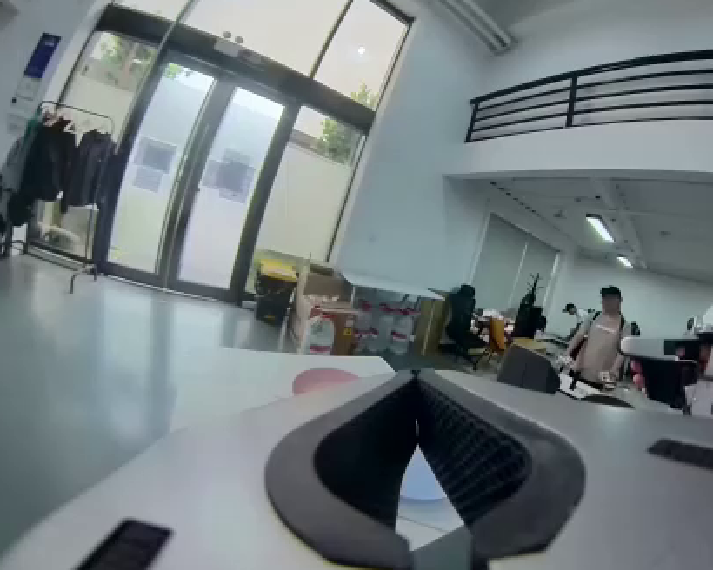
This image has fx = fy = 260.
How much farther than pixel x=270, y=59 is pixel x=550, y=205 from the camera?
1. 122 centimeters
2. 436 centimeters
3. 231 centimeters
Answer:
1
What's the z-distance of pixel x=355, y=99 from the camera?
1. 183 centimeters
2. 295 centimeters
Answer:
2
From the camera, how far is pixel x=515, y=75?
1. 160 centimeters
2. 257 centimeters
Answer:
2
